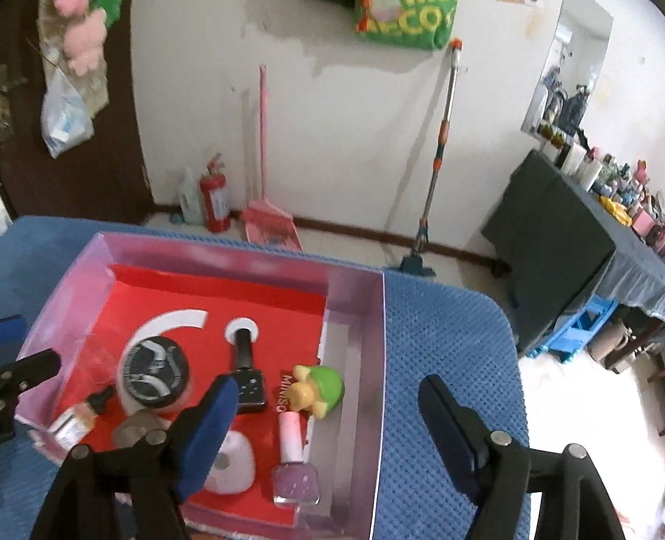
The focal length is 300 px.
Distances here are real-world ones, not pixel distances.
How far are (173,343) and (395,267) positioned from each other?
1.27 meters

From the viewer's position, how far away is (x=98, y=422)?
177 mm

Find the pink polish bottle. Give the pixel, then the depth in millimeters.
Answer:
(293, 463), 180 millimeters

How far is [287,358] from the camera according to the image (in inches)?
10.15

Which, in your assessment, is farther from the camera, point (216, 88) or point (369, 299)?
point (216, 88)

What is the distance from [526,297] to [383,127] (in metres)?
0.89

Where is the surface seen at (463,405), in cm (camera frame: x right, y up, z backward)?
(13.2, -13.2, -24.9)

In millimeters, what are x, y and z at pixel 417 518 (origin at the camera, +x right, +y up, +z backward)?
(73, -202, -169)

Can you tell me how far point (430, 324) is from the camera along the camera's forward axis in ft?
1.03

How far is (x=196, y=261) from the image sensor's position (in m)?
0.27

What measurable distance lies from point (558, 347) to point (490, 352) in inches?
48.30

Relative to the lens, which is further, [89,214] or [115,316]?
[89,214]

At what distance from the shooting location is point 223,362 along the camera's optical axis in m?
0.25

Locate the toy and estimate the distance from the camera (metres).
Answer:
[319,391], 0.211 metres

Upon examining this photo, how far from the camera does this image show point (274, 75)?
0.97 m

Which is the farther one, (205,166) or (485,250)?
(485,250)

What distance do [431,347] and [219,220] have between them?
4.312 feet

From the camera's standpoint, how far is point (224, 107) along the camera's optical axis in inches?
42.15

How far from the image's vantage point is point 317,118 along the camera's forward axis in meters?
1.10
